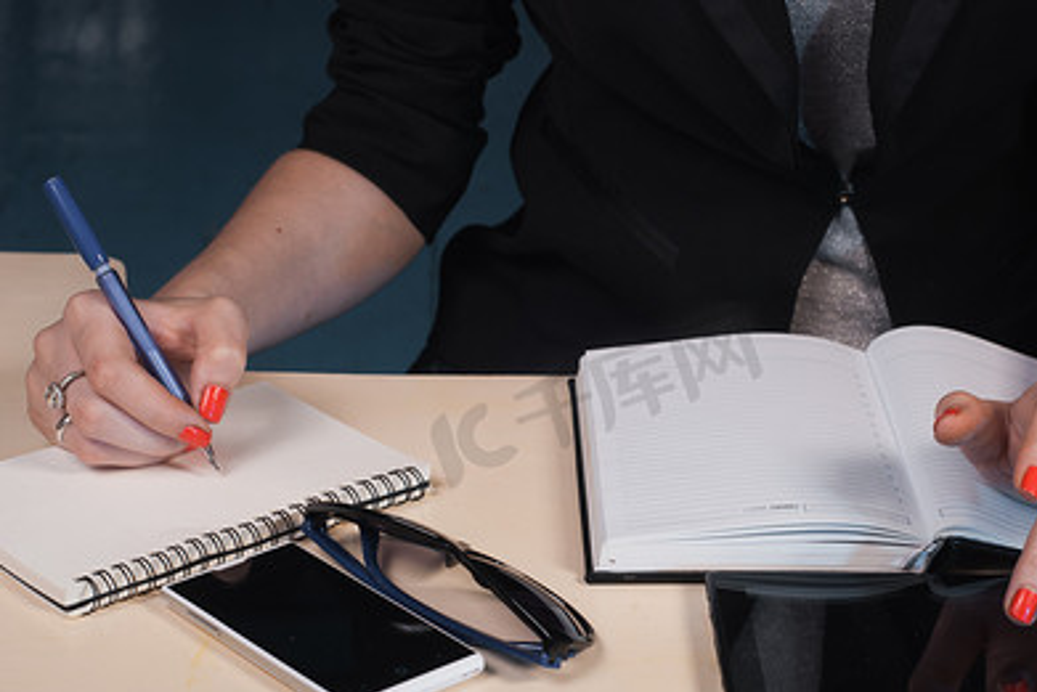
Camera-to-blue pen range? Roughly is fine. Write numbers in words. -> One hundred four centimetres
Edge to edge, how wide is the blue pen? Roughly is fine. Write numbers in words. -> One centimetre
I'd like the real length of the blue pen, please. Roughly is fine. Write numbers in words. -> Fifteen centimetres
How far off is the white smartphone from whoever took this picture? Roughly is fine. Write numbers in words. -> Ninety-three centimetres
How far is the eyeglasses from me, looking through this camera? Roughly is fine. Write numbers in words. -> Ninety-eight centimetres
